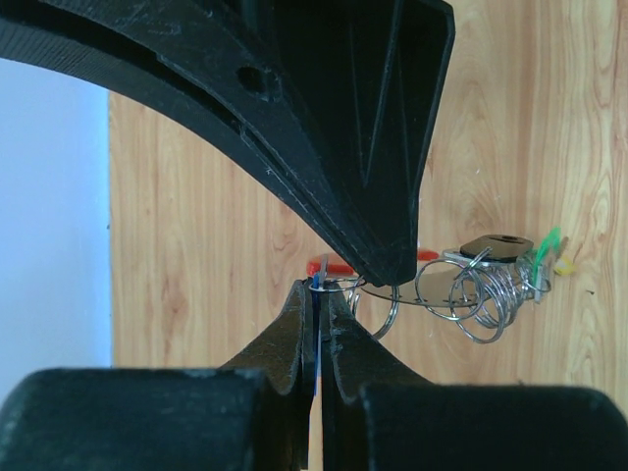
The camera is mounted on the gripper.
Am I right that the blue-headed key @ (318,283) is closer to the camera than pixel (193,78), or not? no
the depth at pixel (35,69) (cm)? Close to 58.5 centimeters.
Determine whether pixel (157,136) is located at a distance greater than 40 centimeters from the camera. yes
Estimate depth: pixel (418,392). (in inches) About 1.3 inches from the camera.
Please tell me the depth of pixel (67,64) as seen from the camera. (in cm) About 8.6 centimeters.
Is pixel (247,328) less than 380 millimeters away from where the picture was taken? no
